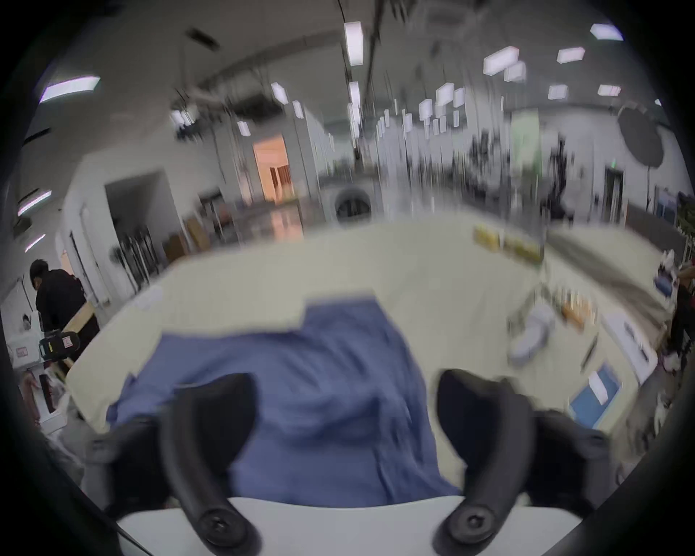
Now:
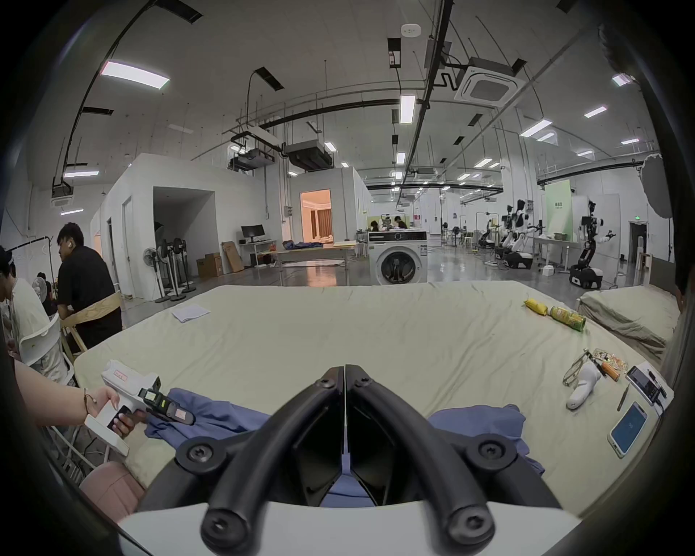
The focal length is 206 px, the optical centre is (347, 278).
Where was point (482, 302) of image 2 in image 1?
[428, 233]
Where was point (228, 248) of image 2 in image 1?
[190, 221]
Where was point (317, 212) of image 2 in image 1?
[274, 161]
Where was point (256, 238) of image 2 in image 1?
[215, 205]
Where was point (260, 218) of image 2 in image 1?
[216, 183]
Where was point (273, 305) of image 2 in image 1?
[222, 268]
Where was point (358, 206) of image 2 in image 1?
[315, 148]
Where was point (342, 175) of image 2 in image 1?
[294, 119]
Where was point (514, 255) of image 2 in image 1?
[481, 188]
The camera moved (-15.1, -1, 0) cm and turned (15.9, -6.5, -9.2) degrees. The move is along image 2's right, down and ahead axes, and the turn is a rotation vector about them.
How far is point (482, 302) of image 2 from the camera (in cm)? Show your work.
Same point in image 1: (428, 233)
Lens distortion: too large to triangulate
Estimated depth ≈ 74.2 cm
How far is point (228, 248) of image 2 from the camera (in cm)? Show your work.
Same point in image 1: (190, 221)
Lens distortion: too large to triangulate
Estimated depth ≈ 507.2 cm
